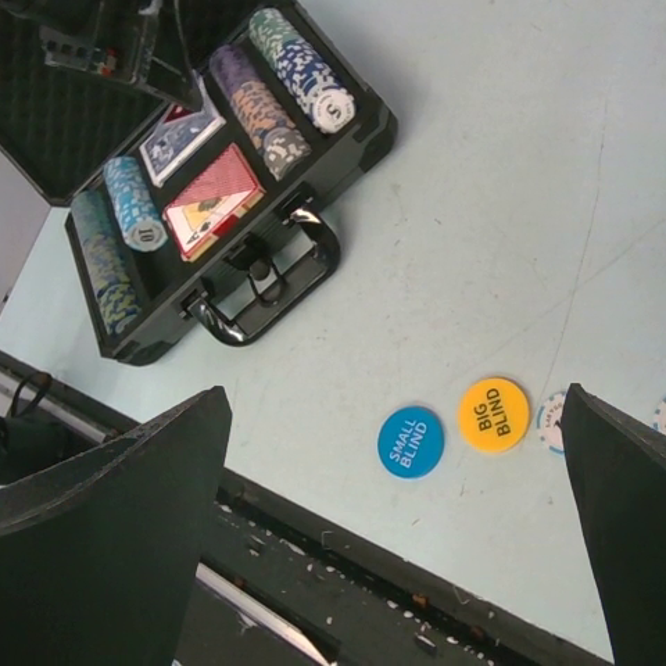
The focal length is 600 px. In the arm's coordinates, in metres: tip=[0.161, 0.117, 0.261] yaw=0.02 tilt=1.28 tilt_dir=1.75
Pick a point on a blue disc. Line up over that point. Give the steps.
Blue disc: pixel (412, 429)
Spot straight below the gripper: (591, 489)
Gap right in the picture ~ -0.119 m
Gap up in the picture ~ 0.046 m
Picture right, in the arm's axes = (cos(yaw), sin(yaw)) = (cos(0.02), sin(0.02)) = (1.000, 0.020)
Picture up, in the arm's axes = (-sin(yaw), cos(yaw)) = (-0.020, 1.000)
Move = gap right * picture right + gap up * picture up = -0.119 * (1.000, 0.020) + 0.046 * (-0.020, 1.000) = (-0.120, 0.044) m
Target = tip + move = (0.161, 0.117) + (-0.120, 0.044) = (0.041, 0.161) m
Distance to move = sqrt((-0.120)**2 + 0.044**2) = 0.128 m
Already lined up (within 0.02 m)? 0.128 >= 0.02, so no
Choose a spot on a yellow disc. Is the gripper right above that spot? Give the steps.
Yellow disc: pixel (494, 405)
Spot straight below the gripper: (591, 489)
Gap right in the picture ~ -0.058 m
Gap up in the picture ~ 0.057 m
Picture right, in the arm's axes = (cos(yaw), sin(yaw)) = (cos(0.02), sin(0.02)) = (1.000, 0.020)
Picture up, in the arm's axes = (-sin(yaw), cos(yaw)) = (-0.020, 1.000)
Move = gap right * picture right + gap up * picture up = -0.058 * (1.000, 0.020) + 0.057 * (-0.020, 1.000) = (-0.059, 0.056) m
Target = tip + move = (0.161, 0.117) + (-0.059, 0.056) = (0.102, 0.173) m
Distance to move = sqrt((-0.059)**2 + 0.056**2) = 0.081 m
Lined up (within 0.02 m)? 0.081 >= 0.02, so no
